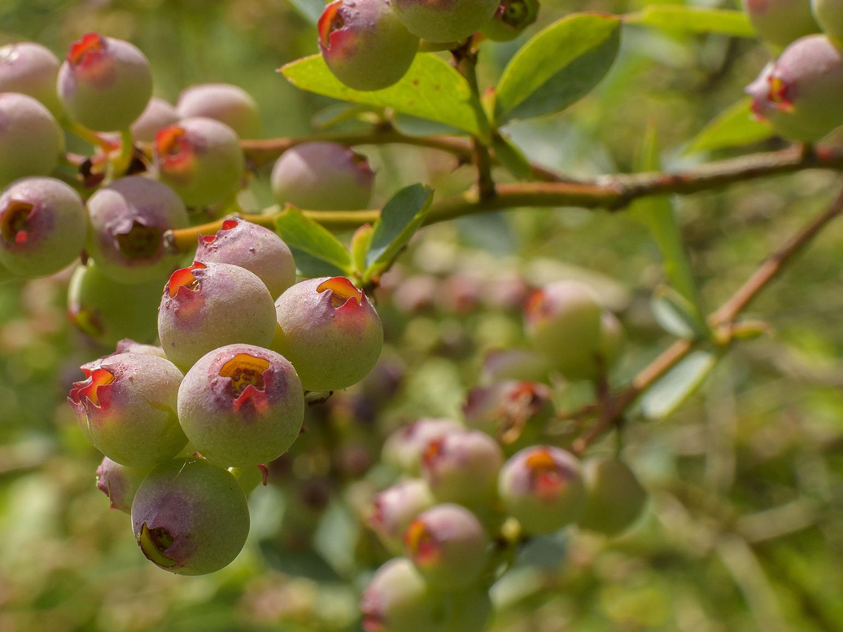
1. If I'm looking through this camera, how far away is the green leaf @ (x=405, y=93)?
About 15.5 cm
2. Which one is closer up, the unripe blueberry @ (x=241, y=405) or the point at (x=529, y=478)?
The unripe blueberry @ (x=241, y=405)
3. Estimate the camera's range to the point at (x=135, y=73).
About 15.8 cm
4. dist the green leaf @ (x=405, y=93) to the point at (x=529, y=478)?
About 4.7 cm
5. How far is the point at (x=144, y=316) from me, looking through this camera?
About 15.9 cm
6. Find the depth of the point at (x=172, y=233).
About 14.8 cm
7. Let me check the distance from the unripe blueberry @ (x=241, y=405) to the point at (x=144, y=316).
About 3.7 cm
